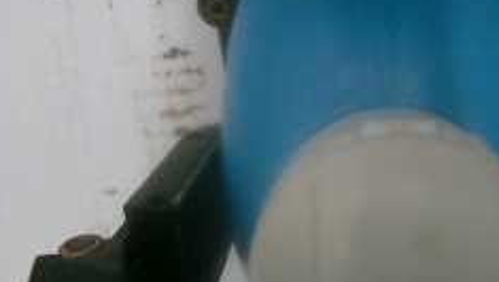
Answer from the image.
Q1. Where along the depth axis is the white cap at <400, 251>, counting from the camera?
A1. 2.0 inches

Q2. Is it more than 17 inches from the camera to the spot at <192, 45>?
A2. no

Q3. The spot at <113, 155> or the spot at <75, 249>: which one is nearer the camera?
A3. the spot at <75, 249>

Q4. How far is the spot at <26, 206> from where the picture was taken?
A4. 12.5 inches

